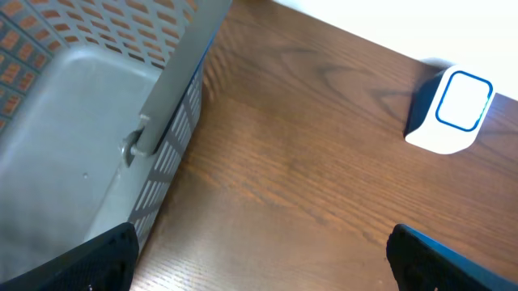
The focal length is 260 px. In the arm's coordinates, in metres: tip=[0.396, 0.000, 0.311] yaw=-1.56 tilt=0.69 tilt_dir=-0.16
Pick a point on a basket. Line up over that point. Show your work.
Basket: at (101, 56)
Where the gripper would land: (230, 213)
Offset right in the image: about -0.210 m
Offset up in the image: about 0.236 m
Image right, in the arm's axes = (cos(yaw), sin(yaw)) = (cos(-1.56), sin(-1.56)) = (0.011, -1.000)
Image up, in the arm's axes = (-sin(yaw), cos(yaw)) = (1.000, 0.011)
Move = offset right * image right + offset up * image up = -0.210 * (0.011, -1.000) + 0.236 * (1.000, 0.011) = (0.234, 0.213) m
New position = tip + move = (0.396, 0.000) + (0.234, 0.213) = (0.630, 0.213) m
Distance to move = sqrt(0.234^2 + 0.213^2) = 0.316 m
Lined up before moving (within 0.02 m)? 0.316 >= 0.02, so no
